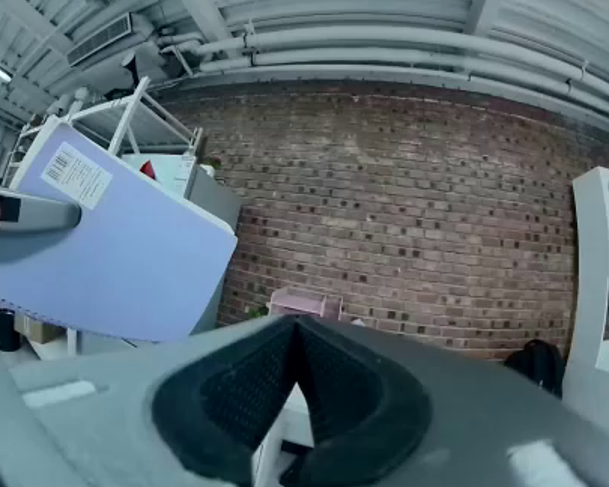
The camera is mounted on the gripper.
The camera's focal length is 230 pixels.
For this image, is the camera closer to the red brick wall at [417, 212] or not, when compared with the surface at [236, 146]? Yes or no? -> yes
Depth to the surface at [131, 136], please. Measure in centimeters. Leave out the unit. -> 97.2
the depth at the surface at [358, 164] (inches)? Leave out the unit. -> 52.1
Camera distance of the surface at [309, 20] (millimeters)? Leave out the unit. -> 1197
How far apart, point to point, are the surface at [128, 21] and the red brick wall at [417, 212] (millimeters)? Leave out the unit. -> 2534
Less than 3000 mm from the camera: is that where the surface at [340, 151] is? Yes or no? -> yes
